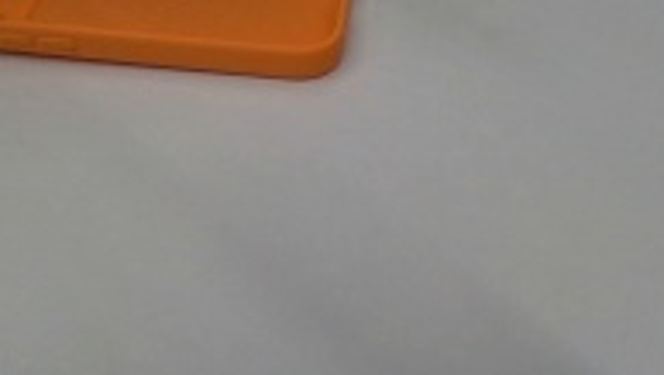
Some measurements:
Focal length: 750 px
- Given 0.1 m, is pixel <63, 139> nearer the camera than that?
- no
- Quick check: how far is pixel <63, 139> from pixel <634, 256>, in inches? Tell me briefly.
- Straight-line distance, pixel <63, 139> to pixel <634, 256>: 6.3 in.
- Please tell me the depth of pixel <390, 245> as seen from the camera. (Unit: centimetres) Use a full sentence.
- Pixel <390, 245> is at a depth of 19.5 cm.
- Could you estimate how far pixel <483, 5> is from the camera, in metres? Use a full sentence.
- The estimated depth of pixel <483, 5> from the camera is 0.266 m.
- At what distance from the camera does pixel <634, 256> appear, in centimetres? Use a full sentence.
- From the lens, pixel <634, 256> is about 19.5 cm away.
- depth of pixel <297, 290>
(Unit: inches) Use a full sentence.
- Looking through the camera, pixel <297, 290> is about 7.3 in away.
